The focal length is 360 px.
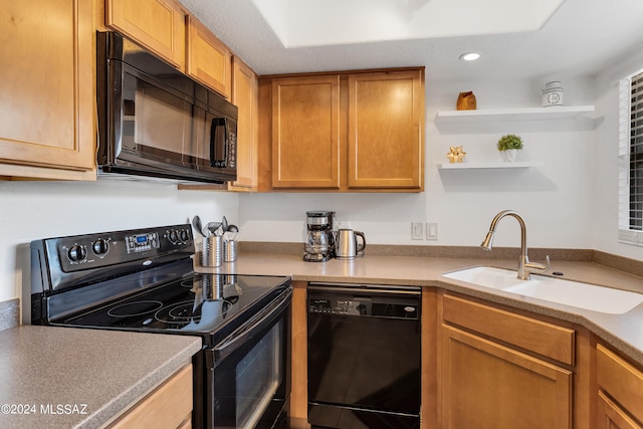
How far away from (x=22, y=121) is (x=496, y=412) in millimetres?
1899

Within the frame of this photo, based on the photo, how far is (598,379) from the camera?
3.84 ft

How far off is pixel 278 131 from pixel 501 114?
4.32 feet

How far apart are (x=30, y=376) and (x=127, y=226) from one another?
33.3 inches

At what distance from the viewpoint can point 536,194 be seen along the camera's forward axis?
7.45 ft

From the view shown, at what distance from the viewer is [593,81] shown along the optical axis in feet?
7.18

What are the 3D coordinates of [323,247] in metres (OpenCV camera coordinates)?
(0.01, 0.20, 2.21)

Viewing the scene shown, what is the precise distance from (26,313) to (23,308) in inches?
0.7

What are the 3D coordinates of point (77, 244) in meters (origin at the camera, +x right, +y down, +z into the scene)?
(-0.83, 0.10, 1.23)

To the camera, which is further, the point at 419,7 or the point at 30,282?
the point at 419,7

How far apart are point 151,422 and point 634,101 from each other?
2.48 m

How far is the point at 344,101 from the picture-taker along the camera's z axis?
7.14 feet

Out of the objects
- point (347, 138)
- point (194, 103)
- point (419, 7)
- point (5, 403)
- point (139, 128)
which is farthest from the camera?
point (347, 138)

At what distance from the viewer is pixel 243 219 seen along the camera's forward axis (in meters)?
2.62

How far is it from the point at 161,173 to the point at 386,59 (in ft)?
4.56

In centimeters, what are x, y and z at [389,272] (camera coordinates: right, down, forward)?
(35, 30, 187)

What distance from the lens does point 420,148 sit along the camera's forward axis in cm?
209

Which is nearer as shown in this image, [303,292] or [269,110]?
[303,292]

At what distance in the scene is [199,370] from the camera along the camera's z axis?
1.01 m

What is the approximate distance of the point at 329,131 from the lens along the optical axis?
2188mm

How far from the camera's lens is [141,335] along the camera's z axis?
3.36 ft

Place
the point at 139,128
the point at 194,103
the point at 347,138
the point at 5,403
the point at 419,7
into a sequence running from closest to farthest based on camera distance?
the point at 5,403 < the point at 139,128 < the point at 194,103 < the point at 419,7 < the point at 347,138

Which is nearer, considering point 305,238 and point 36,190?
point 36,190
